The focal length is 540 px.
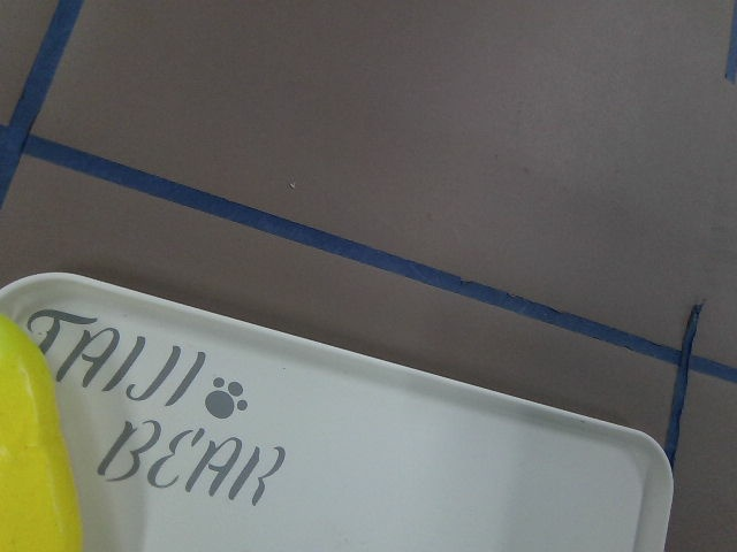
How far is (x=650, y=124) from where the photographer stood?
14.01 inches

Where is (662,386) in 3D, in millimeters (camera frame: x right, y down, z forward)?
(187, 69, 341)

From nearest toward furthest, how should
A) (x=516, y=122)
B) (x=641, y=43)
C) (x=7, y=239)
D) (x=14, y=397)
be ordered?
1. (x=14, y=397)
2. (x=7, y=239)
3. (x=516, y=122)
4. (x=641, y=43)

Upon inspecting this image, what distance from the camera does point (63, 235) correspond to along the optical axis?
0.25 m

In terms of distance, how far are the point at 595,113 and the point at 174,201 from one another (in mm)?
263

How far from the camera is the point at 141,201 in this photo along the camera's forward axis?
0.852ft

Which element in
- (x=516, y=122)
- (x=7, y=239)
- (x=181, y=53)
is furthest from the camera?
(x=516, y=122)

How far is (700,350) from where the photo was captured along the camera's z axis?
0.35 meters

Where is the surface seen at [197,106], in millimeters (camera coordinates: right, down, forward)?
(-87, -88, 271)

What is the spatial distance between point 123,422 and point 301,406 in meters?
0.08

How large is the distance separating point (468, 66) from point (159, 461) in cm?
27.3

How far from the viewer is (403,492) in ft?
0.93

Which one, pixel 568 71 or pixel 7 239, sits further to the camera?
pixel 568 71

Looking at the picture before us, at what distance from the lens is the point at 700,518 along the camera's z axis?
341mm

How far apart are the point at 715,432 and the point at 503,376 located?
0.16 metres

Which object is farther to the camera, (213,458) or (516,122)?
(516,122)

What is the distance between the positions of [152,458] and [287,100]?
191 millimetres

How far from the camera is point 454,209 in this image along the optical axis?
30.9 cm

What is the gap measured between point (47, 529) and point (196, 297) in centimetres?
11.3

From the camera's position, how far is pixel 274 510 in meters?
0.26

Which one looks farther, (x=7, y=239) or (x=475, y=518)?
(x=475, y=518)

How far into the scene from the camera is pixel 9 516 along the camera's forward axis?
8.18 inches

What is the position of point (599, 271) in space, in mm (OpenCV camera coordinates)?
(144, -4, 334)
